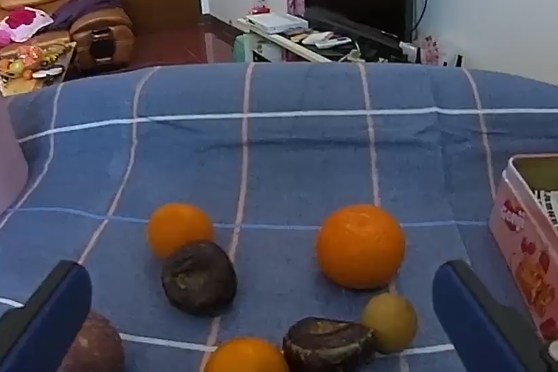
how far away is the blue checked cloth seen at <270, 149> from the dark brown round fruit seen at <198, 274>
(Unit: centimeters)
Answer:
12.5
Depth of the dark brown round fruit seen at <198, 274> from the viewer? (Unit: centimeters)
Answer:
19.4
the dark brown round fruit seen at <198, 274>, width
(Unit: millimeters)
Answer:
37
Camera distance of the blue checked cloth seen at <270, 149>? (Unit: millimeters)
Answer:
298
